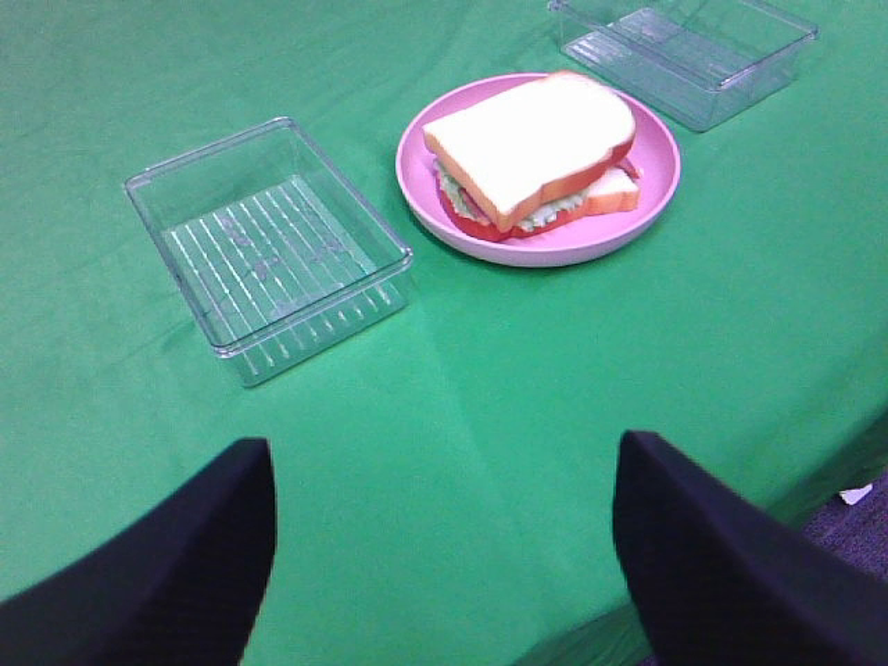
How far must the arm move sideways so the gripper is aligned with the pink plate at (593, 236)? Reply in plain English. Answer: About 11.5 centimeters right, I think.
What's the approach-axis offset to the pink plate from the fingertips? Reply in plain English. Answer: Looks like 37.4 centimeters.
